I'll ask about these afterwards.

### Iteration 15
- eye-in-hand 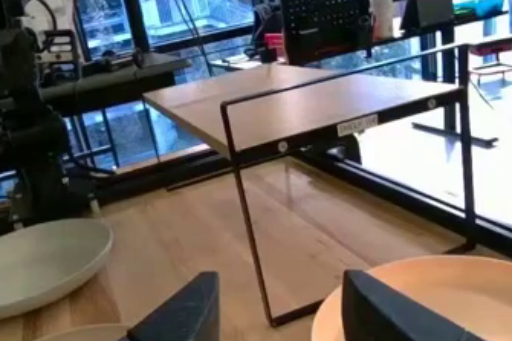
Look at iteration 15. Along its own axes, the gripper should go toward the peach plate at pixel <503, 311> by 18.3 centimetres right and 14.2 centimetres down.

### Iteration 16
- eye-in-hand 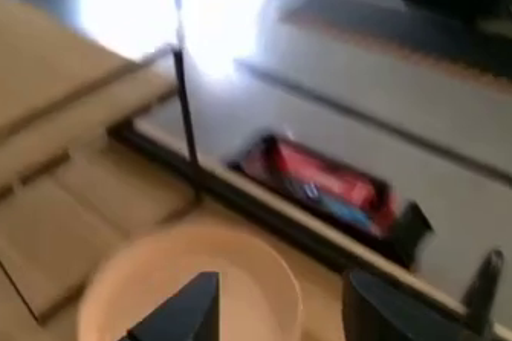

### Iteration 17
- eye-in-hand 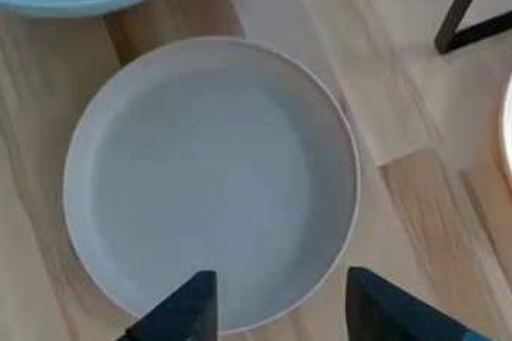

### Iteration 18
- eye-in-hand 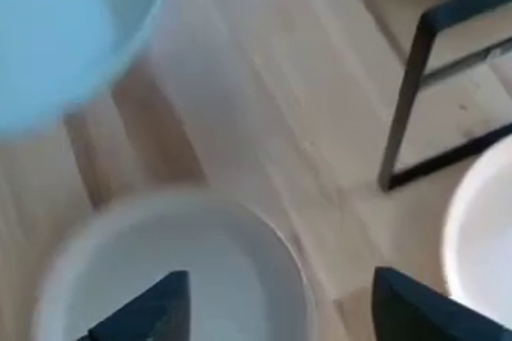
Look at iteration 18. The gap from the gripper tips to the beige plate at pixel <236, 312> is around 23.5 centimetres.

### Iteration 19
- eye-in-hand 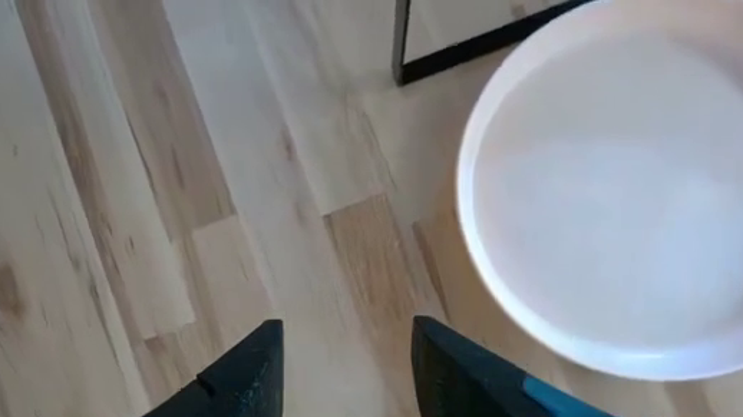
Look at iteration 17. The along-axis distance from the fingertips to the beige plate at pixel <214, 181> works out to 21.6 centimetres.
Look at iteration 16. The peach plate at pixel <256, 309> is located 33.2 centimetres from the end effector's fingertips.

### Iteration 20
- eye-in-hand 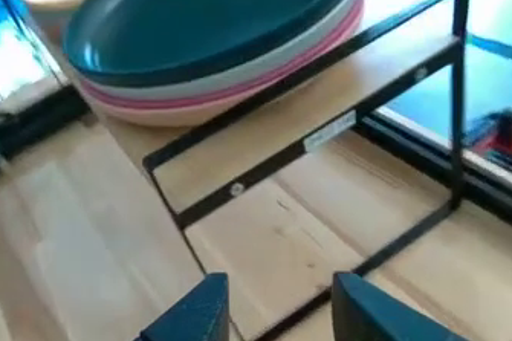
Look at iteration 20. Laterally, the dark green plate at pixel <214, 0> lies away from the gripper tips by 2.6 centimetres left.
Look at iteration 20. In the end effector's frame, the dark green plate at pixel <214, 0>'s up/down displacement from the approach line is 6.9 centimetres up.
